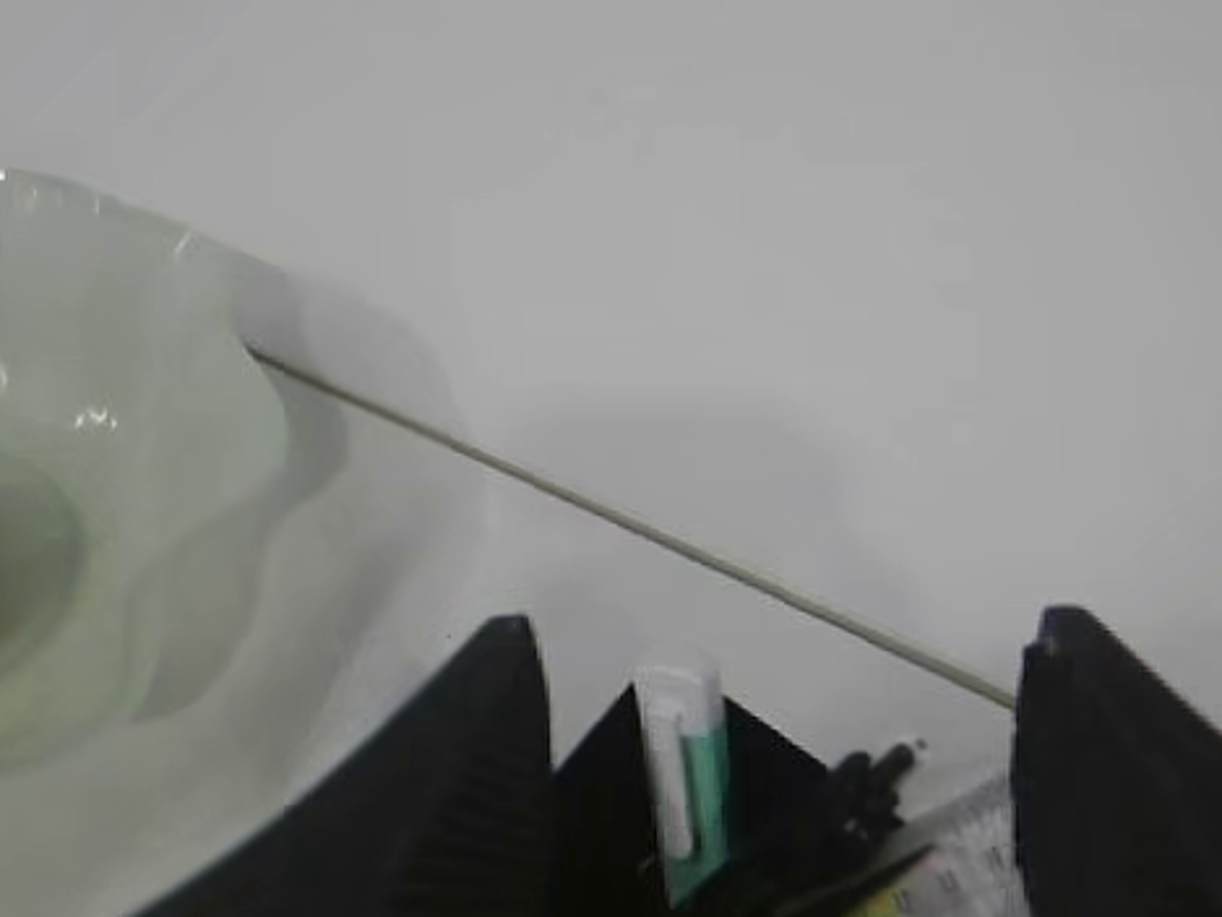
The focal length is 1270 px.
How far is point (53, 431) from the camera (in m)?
0.37
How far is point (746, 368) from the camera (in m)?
0.41
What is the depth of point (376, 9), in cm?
51.9
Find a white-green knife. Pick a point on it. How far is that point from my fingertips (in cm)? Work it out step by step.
Where the fingertips would meet: pixel (776, 648), depth ~ 12.1 cm
White-green knife: pixel (683, 767), depth ~ 22.4 cm
Ahead = object depth - fingertip depth = 22.4 - 12.1 = 10.3 cm
Right of the fingertips ~ -1.7 cm
Down from the fingertips ~ 4.2 cm
Total distance = sqrt(ahead**2 + right**2 + down**2) = sqrt(10.3**2 + (-1.7)**2 + 4.2**2) = 11.3 cm
